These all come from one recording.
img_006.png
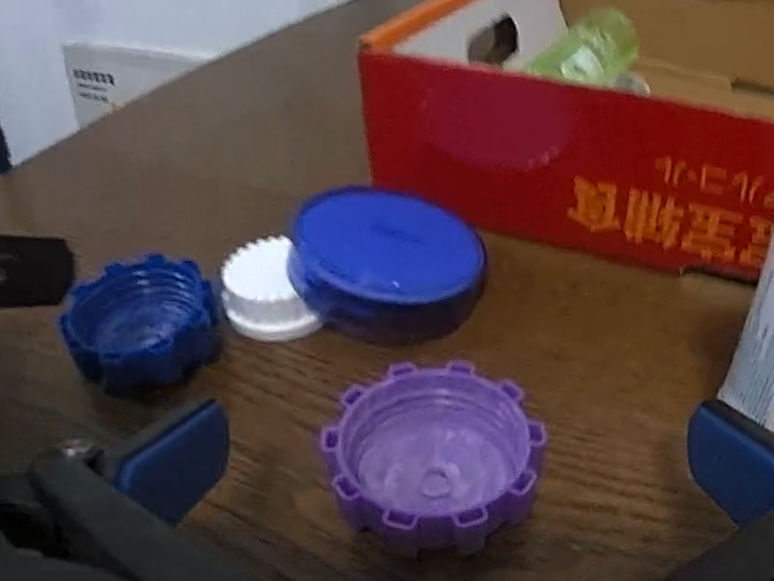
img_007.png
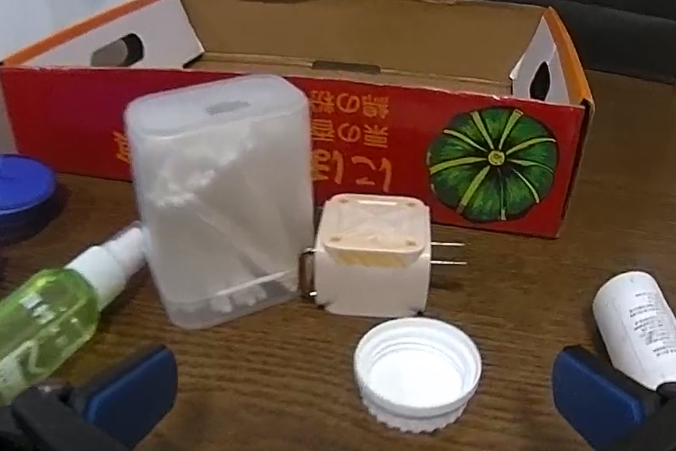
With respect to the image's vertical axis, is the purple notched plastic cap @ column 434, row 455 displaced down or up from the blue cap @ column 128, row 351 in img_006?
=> down
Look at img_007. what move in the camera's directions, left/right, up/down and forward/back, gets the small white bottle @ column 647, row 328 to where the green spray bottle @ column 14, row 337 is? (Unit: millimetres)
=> left by 216 millimetres, then down by 2 millimetres, then back by 14 millimetres
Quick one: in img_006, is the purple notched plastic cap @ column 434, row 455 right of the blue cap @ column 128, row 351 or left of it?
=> right
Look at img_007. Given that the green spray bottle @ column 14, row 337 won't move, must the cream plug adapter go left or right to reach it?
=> left
